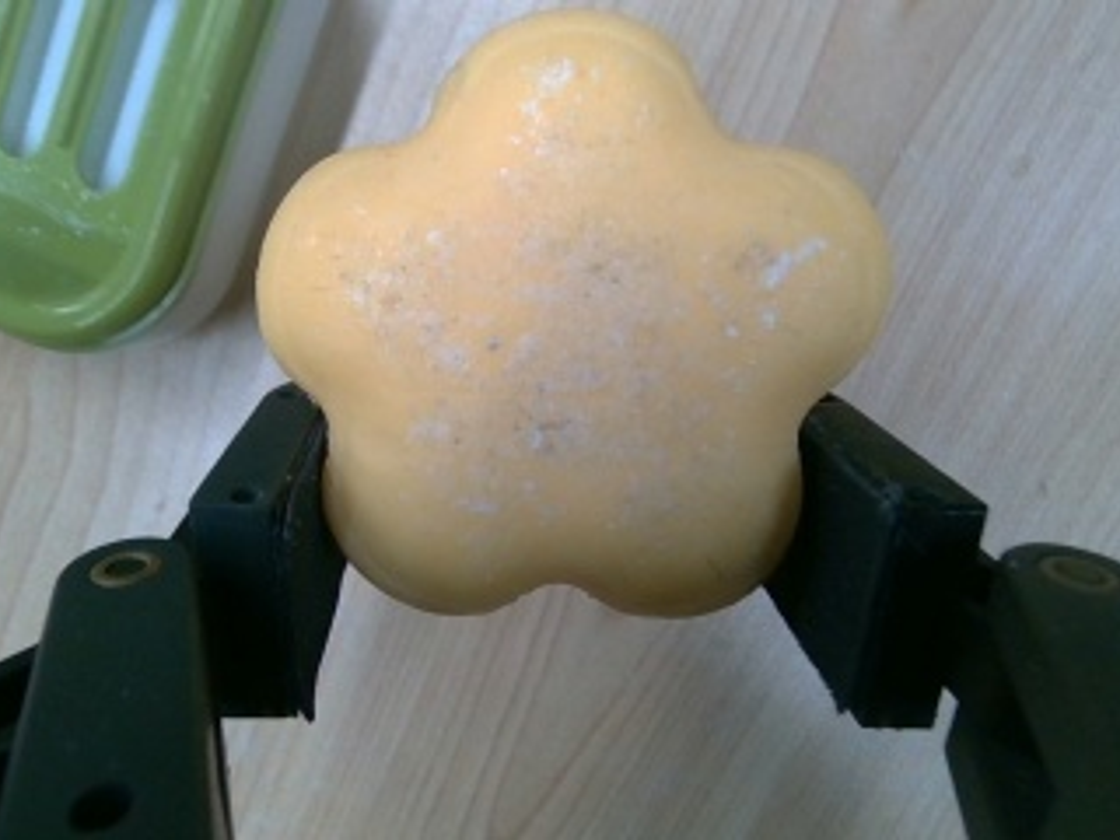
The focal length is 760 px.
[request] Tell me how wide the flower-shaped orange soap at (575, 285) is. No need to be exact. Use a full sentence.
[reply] The real width of the flower-shaped orange soap at (575, 285) is roughly 5 centimeters.
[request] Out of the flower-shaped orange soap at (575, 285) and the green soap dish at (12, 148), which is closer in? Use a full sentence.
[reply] Of the two, the flower-shaped orange soap at (575, 285) and the green soap dish at (12, 148), the one nearest the camera is the flower-shaped orange soap.
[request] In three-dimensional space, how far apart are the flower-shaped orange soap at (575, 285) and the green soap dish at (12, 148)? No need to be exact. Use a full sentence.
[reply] The actual distance between the flower-shaped orange soap at (575, 285) and the green soap dish at (12, 148) is close to 13 centimeters.
